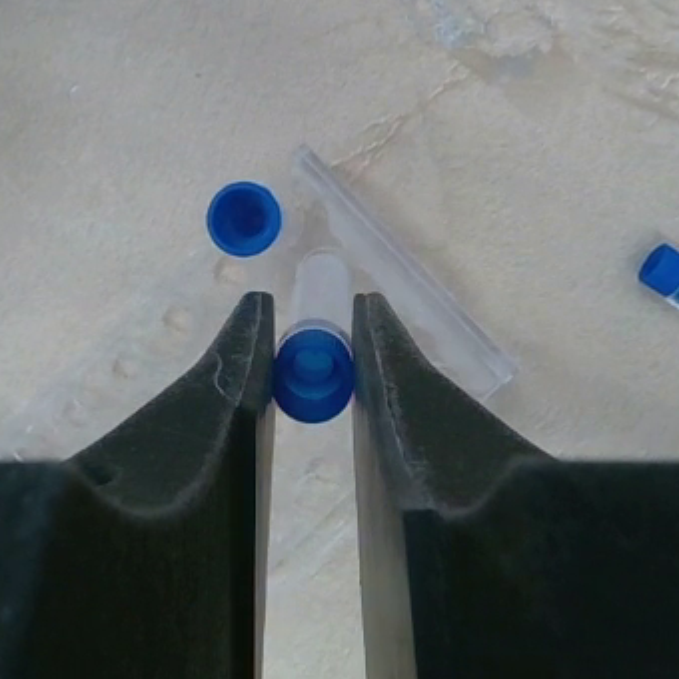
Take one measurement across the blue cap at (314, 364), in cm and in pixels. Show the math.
Actual span: about 1.4 cm
Opposite edges: (314, 328), (314, 422)
Span in pixels = 422 - 328 = 94 px
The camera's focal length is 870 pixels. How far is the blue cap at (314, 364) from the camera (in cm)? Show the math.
Distance from the camera = focal length * actual span / span in pixels = 870 * 1.4 / 94 = 13.0 cm
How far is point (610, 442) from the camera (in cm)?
24.1
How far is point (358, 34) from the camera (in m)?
0.243
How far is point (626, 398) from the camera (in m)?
0.242
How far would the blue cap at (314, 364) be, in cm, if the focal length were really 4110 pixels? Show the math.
Distance from the camera = focal length * actual span / span in pixels = 4110 * 1.4 / 94 = 61.2 cm
